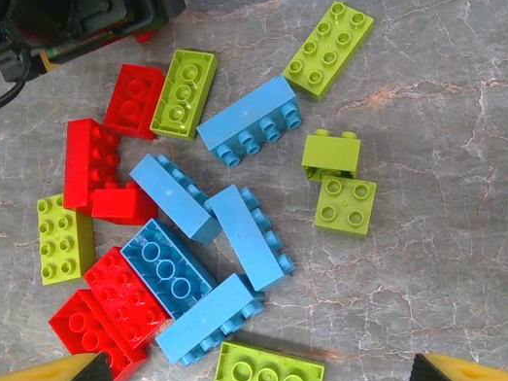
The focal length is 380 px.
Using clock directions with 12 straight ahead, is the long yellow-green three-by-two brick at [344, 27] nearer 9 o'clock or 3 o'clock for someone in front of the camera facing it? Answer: 9 o'clock
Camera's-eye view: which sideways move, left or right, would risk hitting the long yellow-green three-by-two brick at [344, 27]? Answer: right
